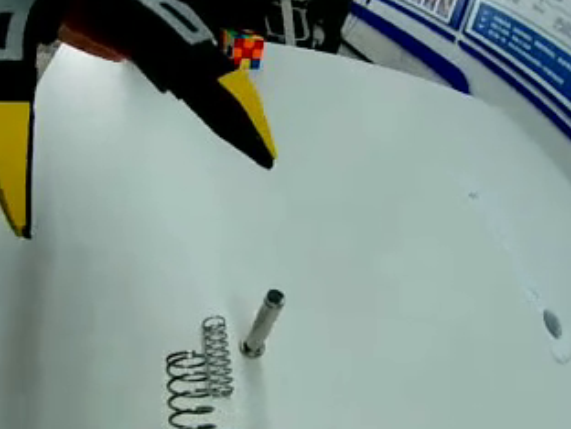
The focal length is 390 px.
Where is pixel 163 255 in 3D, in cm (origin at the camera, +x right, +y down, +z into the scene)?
(-9.2, 3.1, 28.2)

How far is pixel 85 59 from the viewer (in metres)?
0.528

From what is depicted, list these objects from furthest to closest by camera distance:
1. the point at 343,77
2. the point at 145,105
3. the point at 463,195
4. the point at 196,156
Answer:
the point at 343,77
the point at 463,195
the point at 145,105
the point at 196,156

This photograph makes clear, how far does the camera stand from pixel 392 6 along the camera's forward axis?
10.635 ft

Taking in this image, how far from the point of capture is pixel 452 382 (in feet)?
0.903

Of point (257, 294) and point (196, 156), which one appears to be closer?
point (257, 294)

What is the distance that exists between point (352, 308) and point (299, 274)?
0.169 ft

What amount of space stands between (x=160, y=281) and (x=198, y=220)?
0.073m

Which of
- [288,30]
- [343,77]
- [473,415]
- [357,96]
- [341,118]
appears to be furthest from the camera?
[288,30]

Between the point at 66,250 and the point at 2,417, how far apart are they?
0.138 metres

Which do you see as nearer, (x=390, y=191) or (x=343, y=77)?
(x=390, y=191)

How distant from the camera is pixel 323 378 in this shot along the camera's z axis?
0.808 ft

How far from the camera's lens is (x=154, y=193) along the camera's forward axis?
0.332 m

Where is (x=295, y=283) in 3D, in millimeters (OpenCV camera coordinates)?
(9, 53, 301)

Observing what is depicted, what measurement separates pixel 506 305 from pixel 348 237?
7.90 inches

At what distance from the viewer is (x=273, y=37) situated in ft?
7.478

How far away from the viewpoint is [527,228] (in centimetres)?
52.4

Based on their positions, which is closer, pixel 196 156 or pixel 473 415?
pixel 473 415

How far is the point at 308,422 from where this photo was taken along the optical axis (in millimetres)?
219

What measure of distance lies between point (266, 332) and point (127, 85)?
413mm

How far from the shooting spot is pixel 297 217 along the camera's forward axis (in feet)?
1.189

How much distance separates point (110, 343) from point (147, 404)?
0.048m

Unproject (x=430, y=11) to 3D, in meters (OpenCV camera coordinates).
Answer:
(1.299, -1.689, 2.772)
